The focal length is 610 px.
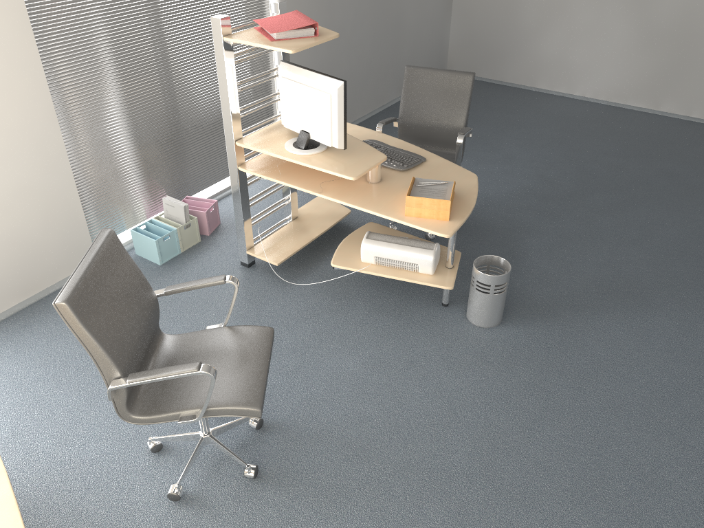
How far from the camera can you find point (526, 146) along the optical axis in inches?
224

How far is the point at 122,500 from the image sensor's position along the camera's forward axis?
2.59m

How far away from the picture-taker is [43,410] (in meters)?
3.00

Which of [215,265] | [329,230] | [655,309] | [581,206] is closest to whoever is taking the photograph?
[655,309]

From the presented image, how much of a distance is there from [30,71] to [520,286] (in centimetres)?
309

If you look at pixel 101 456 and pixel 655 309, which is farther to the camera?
pixel 655 309

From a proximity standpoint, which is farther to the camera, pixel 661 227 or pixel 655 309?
pixel 661 227

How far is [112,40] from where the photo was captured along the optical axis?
3.70 m

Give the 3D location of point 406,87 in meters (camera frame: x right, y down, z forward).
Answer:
(0.38, -1.23, 4.25)

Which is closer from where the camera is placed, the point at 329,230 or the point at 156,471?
the point at 156,471

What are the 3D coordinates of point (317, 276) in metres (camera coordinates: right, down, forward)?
(-0.22, 0.08, 3.95)

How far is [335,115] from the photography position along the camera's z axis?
321 cm

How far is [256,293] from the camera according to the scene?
380 cm

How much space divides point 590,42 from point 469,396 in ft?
16.2

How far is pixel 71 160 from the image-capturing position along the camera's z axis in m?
3.73

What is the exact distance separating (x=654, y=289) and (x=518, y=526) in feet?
6.67

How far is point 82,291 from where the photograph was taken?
2.11 meters

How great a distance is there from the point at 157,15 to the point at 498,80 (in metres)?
4.49

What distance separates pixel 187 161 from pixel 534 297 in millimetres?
2649

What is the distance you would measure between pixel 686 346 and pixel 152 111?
11.8ft

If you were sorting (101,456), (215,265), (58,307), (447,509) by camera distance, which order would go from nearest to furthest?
(58,307), (447,509), (101,456), (215,265)

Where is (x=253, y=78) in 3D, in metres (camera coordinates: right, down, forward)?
(-0.57, -1.08, 3.52)

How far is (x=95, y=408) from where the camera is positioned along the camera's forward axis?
9.89ft
